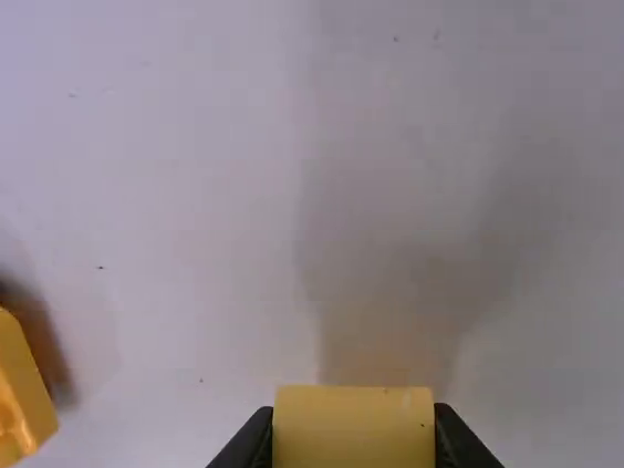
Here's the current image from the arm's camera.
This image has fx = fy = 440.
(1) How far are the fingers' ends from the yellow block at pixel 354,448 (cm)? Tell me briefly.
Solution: From the end effector fingertips to the yellow block at pixel 354,448 it is 1.1cm.
